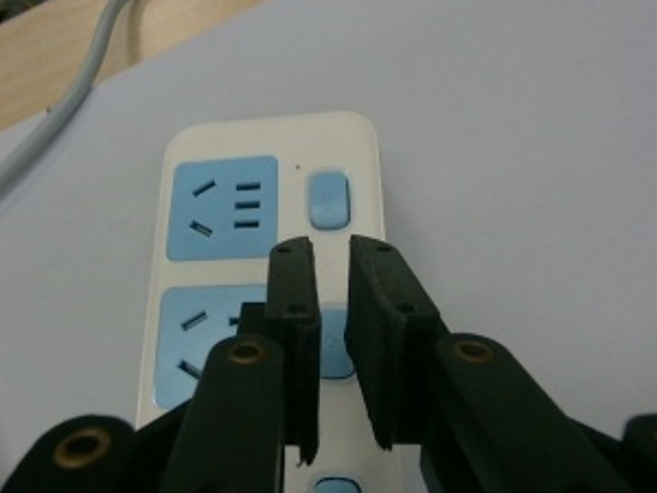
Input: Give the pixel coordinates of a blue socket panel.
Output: column 222, row 209
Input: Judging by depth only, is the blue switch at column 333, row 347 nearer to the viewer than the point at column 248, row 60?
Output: Yes.
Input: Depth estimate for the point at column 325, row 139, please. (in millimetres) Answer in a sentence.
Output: The depth at the point at column 325, row 139 is 150 mm.
